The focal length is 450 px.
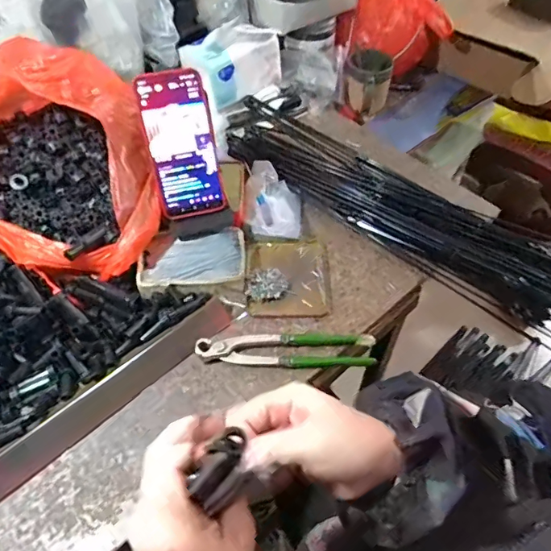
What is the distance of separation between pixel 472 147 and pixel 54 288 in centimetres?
103.1

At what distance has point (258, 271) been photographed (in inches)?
22.95

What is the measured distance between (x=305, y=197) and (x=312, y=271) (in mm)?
140

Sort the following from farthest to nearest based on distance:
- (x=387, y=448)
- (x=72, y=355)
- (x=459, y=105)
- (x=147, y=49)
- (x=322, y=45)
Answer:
(x=459, y=105), (x=322, y=45), (x=147, y=49), (x=72, y=355), (x=387, y=448)

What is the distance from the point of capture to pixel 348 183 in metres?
0.666

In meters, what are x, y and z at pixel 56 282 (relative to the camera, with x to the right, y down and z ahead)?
(-0.252, 0.008, 0.533)

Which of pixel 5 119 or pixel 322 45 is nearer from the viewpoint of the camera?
pixel 5 119

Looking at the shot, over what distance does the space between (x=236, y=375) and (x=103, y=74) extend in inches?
15.19

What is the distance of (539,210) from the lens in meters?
1.575

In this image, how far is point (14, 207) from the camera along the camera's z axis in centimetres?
53.9

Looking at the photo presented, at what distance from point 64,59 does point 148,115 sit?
0.127 meters

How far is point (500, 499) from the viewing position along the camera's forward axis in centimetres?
29.1

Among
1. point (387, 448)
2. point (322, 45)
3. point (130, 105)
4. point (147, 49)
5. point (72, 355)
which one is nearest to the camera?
point (387, 448)

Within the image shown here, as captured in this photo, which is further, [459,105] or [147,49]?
[459,105]

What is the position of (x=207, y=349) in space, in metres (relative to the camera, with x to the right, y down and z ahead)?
(-0.076, 0.083, 0.514)

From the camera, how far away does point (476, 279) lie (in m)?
0.580

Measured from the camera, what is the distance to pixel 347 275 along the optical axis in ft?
1.970

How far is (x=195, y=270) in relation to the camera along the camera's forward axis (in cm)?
55.8

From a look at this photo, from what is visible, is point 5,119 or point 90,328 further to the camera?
point 5,119

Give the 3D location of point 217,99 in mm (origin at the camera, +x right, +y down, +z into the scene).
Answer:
(-94, -287, 747)

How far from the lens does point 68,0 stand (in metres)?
0.616

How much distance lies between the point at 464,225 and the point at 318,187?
214mm

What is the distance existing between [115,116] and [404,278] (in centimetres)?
40.7
